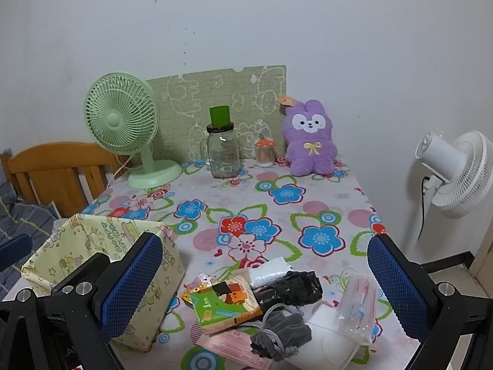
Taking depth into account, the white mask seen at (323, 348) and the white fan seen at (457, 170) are 66.3 centimetres apart.
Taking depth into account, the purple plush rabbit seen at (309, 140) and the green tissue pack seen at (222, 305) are 48.4 centimetres apart.
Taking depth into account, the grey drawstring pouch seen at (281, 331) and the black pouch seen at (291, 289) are 7.1 centimetres apart.
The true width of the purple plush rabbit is 12.5 centimetres.
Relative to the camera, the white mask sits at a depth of 20.3 centimetres.
